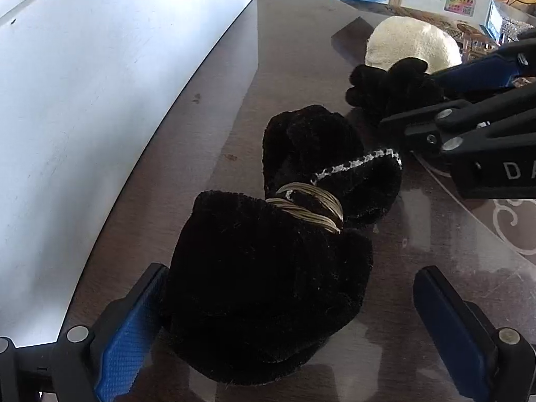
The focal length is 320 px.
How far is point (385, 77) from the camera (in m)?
0.145
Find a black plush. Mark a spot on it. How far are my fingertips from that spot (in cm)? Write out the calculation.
Where the fingertips would meet: at (290, 264), depth ≈ 13.1 cm
Black plush: at (308, 141), depth ≈ 11.4 cm
Forward = object depth - fingertip depth = 11.4 - 13.1 = -1.7 cm
Right of the fingertips ≈ 0.7 cm
Down from the fingertips ≈ -4.9 cm
Straight-line distance = sqrt(forward^2 + right^2 + down^2) = sqrt((-1.7)^2 + 0.7^2 + (-4.9)^2) = 5.2 cm
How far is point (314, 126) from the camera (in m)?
0.116
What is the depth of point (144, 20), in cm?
12.6
